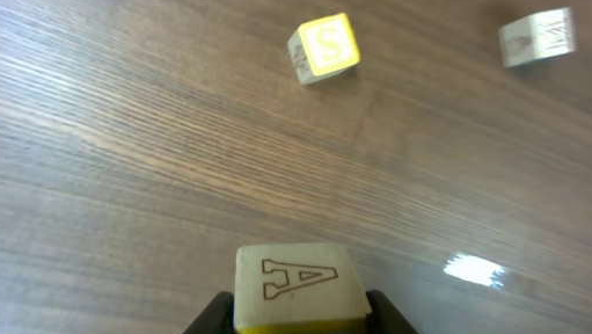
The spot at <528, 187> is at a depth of 29 cm.
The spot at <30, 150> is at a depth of 21 cm.
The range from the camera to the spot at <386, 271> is 26 cm.
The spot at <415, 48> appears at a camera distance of 26 cm.
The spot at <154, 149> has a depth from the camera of 22 cm.
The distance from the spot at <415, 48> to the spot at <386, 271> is 16 cm.
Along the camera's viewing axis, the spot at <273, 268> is 10 cm out.
